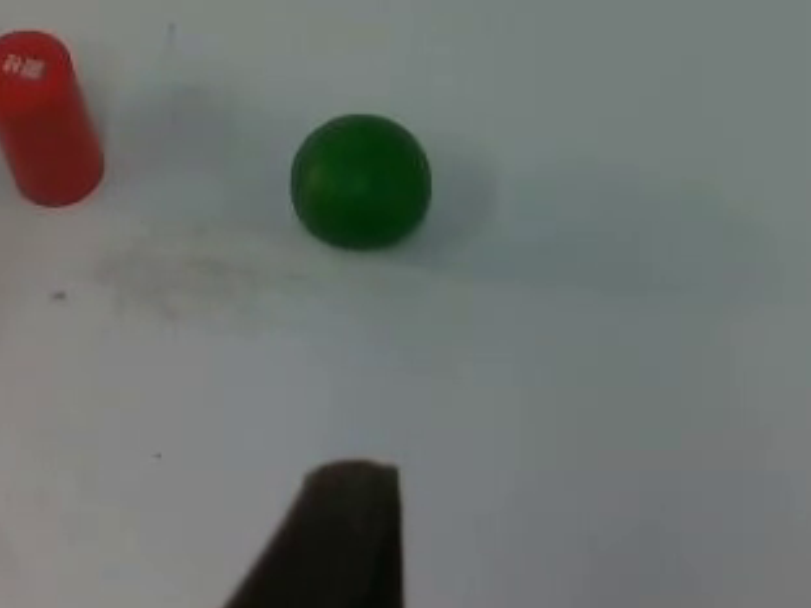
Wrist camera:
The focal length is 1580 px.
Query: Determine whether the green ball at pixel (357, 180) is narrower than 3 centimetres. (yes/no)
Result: no
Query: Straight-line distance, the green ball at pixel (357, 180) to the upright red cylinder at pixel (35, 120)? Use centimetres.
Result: 9.8 centimetres
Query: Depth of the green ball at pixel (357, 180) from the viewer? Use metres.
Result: 0.487 metres
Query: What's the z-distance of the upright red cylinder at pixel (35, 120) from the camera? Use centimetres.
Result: 47.7 centimetres
